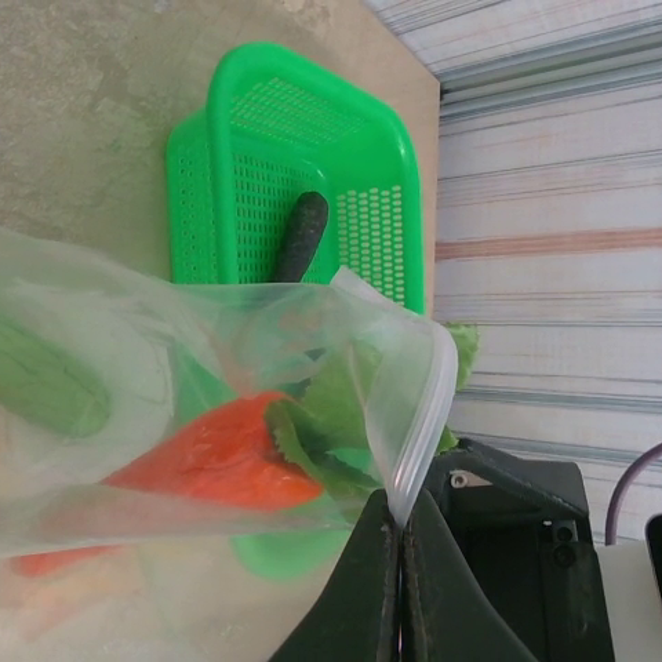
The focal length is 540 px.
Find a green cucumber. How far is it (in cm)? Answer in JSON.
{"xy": [40, 381], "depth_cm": 30.7}
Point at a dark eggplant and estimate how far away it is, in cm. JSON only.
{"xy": [302, 236], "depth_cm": 48.4}
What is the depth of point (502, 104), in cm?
83.3
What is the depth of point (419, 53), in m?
0.778
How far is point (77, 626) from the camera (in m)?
0.328
